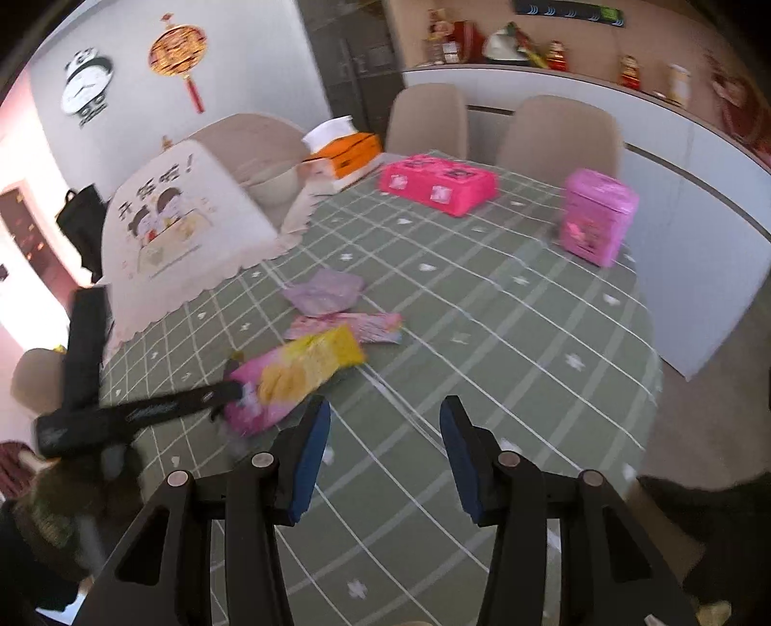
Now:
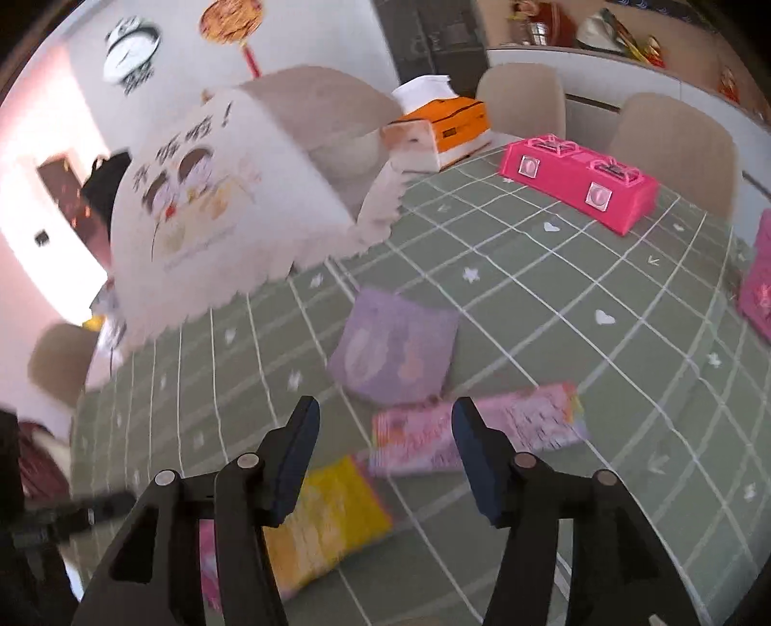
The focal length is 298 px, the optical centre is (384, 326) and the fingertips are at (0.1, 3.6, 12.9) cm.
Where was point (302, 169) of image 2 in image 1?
[244, 202]
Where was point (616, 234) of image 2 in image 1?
[454, 217]
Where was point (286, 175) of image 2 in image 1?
[233, 206]
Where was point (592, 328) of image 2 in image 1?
[416, 273]
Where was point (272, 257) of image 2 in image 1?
[226, 263]
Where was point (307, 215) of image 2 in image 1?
[248, 233]
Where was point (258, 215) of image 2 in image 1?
[215, 236]
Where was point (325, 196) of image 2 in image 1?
[259, 219]
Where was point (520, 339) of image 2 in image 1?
[369, 284]
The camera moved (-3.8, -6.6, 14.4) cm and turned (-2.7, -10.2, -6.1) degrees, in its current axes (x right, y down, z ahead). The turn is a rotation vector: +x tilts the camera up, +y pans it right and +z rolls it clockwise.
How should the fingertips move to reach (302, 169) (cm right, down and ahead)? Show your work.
Same point in image 1: (244, 202)
Lens distortion: too large to triangulate
Estimated depth: about 26.4 cm
Right of the camera: about -8.3 cm
Down from the camera: about -16.0 cm
Offset = (right, down, depth) - fingertips = (-8.3, -16.0, 26.4) - (0.1, 3.6, 12.9) = (-8.4, -19.6, 13.5) cm
If I closed now, would that point be between the fingertips? no
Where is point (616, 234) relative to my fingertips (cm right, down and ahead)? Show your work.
Same point in image 1: (454, 217)
Lens distortion: too large to triangulate
Estimated depth: about 20.0 cm
Right of the camera: about 21.3 cm
Down from the camera: about -8.4 cm
Offset = (right, down, depth) - fingertips = (21.3, -8.4, 20.0) - (0.1, 3.6, 12.9) = (21.2, -12.0, 7.1) cm
If I closed now, would that point be between the fingertips? no
